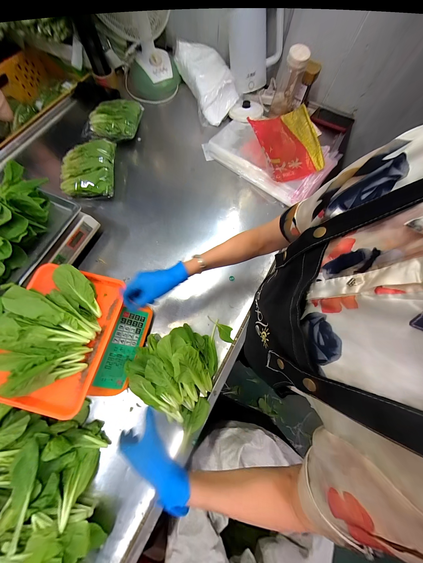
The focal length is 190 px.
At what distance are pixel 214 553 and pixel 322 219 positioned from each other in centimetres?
93.7

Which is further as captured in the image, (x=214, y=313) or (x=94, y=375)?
(x=214, y=313)

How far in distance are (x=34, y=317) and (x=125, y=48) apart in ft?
4.17

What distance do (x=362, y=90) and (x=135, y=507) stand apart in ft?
5.13

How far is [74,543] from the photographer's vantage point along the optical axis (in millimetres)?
375

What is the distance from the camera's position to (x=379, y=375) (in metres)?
0.16

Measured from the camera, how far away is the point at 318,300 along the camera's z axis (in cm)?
23.5

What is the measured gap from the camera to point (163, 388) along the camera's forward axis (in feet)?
1.48

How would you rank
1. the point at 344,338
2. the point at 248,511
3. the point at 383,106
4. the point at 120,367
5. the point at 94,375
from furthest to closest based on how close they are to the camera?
1. the point at 383,106
2. the point at 120,367
3. the point at 94,375
4. the point at 248,511
5. the point at 344,338

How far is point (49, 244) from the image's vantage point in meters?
0.51

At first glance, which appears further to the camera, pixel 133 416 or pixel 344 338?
pixel 133 416

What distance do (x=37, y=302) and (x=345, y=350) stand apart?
1.724 ft

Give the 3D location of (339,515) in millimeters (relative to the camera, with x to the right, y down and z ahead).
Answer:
(138, 252, 200)

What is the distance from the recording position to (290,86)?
69.9 cm

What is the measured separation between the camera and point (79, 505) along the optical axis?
424mm

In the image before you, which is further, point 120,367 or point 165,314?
point 165,314

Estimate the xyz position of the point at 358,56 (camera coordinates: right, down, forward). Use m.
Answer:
(0.508, -0.779, 0.643)

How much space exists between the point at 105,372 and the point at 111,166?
2.264 feet

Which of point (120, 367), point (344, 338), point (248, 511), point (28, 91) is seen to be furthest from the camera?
point (28, 91)

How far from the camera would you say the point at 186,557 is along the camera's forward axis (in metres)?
0.54

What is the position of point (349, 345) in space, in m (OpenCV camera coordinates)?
(0.137, 0.064, 0.184)

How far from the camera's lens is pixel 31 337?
1.190 ft

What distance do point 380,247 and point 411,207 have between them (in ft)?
0.14
